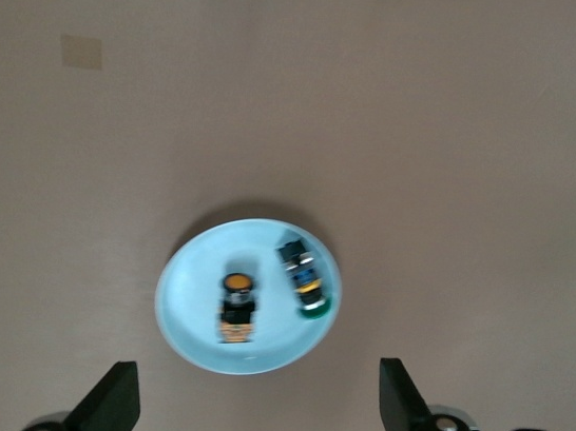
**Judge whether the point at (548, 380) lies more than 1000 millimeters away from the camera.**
no

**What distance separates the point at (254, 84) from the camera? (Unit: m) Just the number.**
0.358

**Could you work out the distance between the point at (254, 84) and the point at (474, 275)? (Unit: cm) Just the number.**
33.4

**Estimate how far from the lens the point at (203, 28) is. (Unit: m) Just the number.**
0.334

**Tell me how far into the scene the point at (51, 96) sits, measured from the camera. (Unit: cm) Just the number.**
33.2

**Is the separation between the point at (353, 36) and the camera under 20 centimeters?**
no

